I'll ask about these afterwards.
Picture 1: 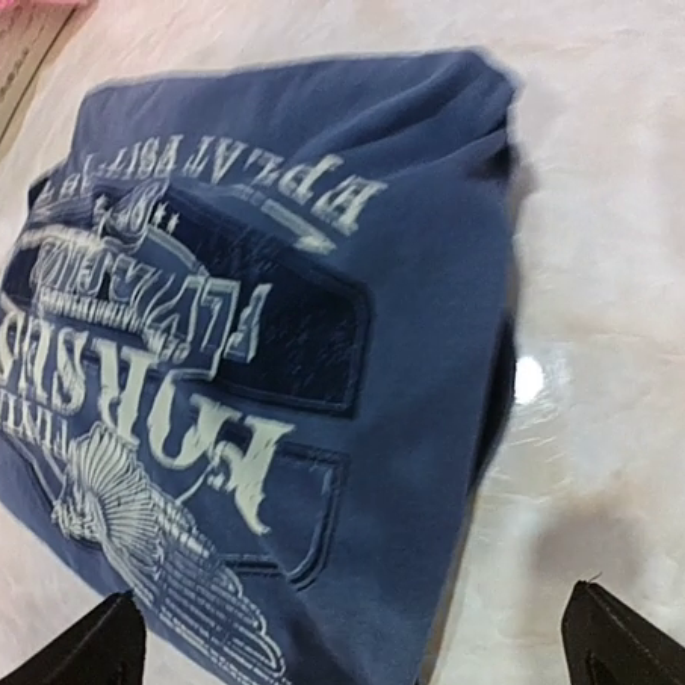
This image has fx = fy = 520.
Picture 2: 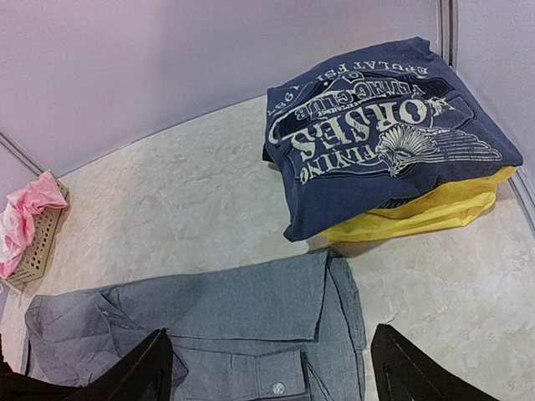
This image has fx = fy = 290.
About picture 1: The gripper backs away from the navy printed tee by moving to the right.
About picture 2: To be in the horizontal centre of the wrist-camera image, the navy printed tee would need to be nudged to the left.
